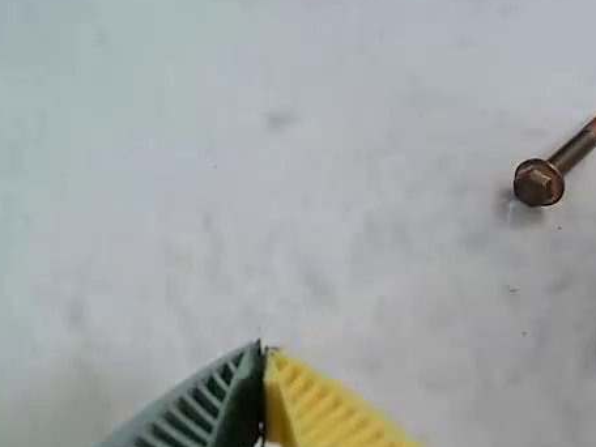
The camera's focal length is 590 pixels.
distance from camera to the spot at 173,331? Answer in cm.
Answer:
~20.0 cm
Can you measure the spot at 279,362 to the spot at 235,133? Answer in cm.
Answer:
~15.1 cm
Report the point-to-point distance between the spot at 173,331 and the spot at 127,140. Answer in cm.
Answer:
~9.2 cm
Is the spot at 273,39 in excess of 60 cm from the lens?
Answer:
Nope
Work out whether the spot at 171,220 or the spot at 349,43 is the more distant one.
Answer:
The spot at 349,43
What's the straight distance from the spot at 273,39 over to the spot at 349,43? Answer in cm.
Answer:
~3.7 cm
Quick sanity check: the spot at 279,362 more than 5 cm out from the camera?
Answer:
Yep
